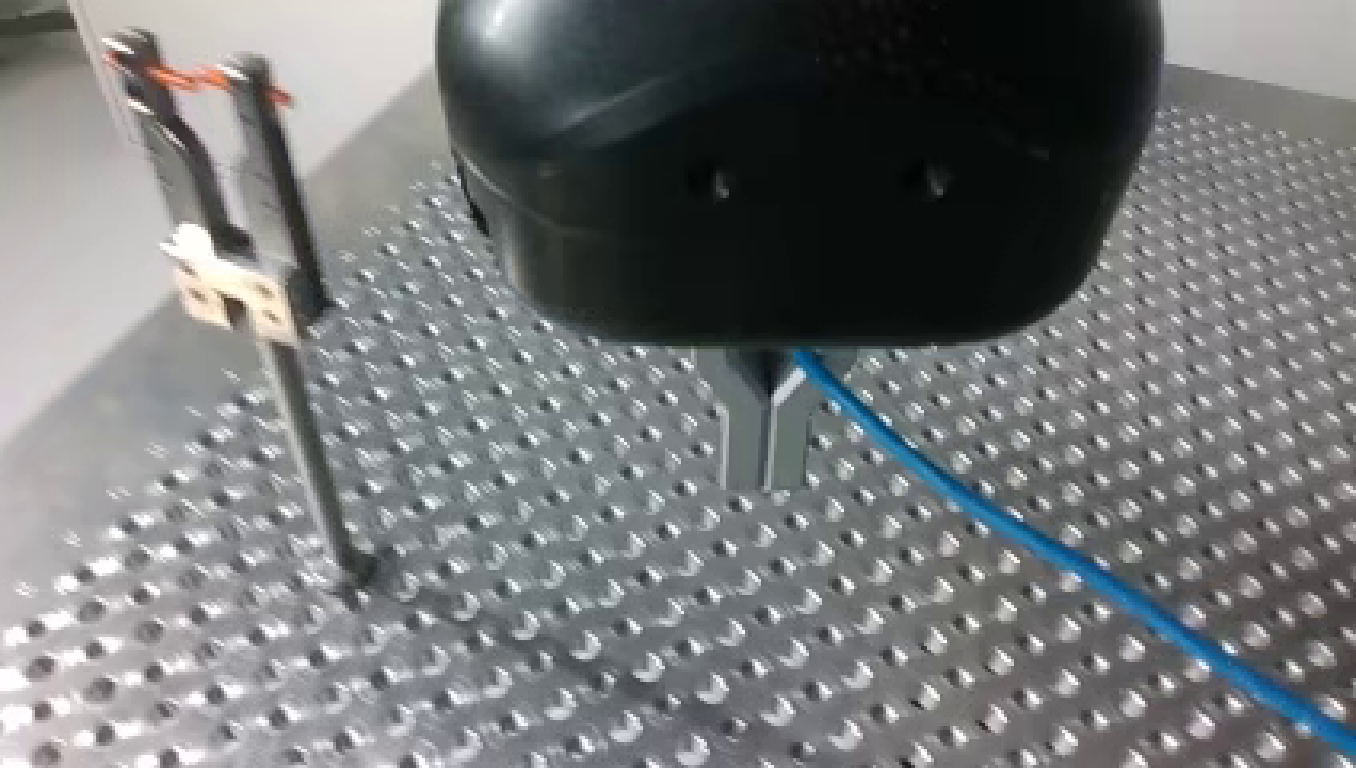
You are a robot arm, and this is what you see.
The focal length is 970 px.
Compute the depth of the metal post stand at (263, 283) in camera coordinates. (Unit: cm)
21.4

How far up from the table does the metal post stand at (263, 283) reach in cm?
16.8

